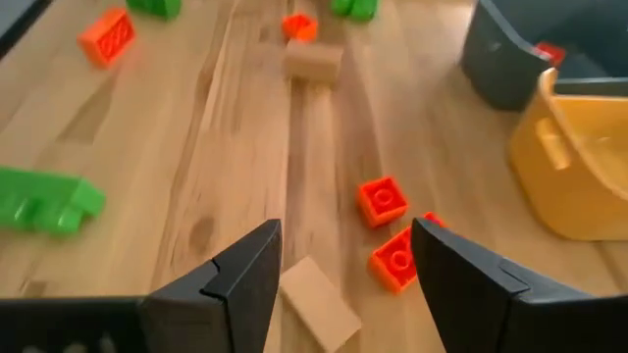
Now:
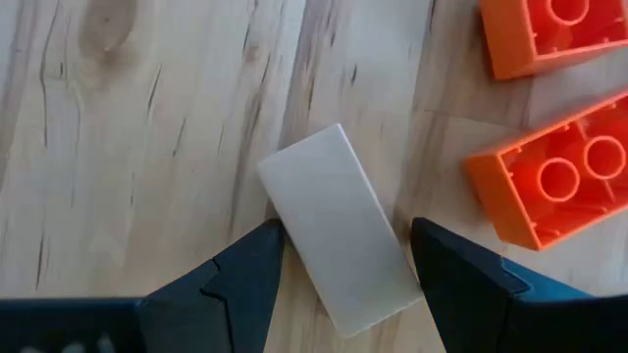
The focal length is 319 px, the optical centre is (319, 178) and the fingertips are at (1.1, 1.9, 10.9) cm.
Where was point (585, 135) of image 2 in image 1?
[405, 241]
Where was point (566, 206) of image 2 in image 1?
[405, 270]
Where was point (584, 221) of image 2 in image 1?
[413, 274]
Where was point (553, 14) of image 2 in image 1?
[379, 200]
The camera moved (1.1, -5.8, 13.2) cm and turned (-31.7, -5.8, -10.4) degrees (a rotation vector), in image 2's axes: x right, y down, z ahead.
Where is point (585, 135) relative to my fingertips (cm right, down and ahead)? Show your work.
Match in image 1: (405, 241)
Lens distortion: small
Corrected for the turn = (405, 241) rotated by (31.7, 5.8, 10.4) degrees = (448, 78)
Disparity in x = 448 − 585 = -137 px
Pixels from centre = 448 − 319 = 129 px
Depth = (focal length × move right − pixels from centre × move ahead) ÷ disparity = (319 × 1.1 − 129 × 13.2) ÷ (-137) = (350.9 − 1702.8) ÷ (-137) = -1351.9 ÷ (-137) = 9.9 cm
Right of the camera = (x − centre x) × depth ÷ focal length = (585 − 319) × 9.9 ÷ 319 = 8.3 cm
Down from the camera = (y − centre y) × depth ÷ focal length = (135 − 178) × 9.9 ÷ 319 = -1.3 cm
From the fingertips = (right, down, depth) − fingertips = (8.3, -1.3, 9.9) − (1.1, 1.9, 10.9) = (7.2, -3.2, -1.0) cm
Between the fingers? no
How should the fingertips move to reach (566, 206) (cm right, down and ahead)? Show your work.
Match in image 1: (405, 270)
Lens distortion: small
Corrected for the turn = (405, 270) rotated by (31.7, 5.8, 10.4) degrees = (438, 107)
Disparity in x = 438 − 566 = -128 px
Pixels from centre = 438 − 319 = 119 px
Depth = (focal length × move right − pixels from centre × move ahead) ÷ disparity = (319 × 1.1 − 119 × 13.2) ÷ (-128) = (350.9 − 1570.8) ÷ (-128) = -1219.9 ÷ (-128) = 9.5 cm
Right of the camera = (x − centre x) × depth ÷ focal length = (566 − 319) × 9.5 ÷ 319 = 7.4 cm
Down from the camera = (y − centre y) × depth ÷ focal length = (206 − 178) × 9.5 ÷ 319 = 0.8 cm
From the fingertips = (right, down, depth) − fingertips = (7.4, 0.8, 9.5) − (1.1, 1.9, 10.9) = (6.3, -1.1, -1.4) cm
Between the fingers? no
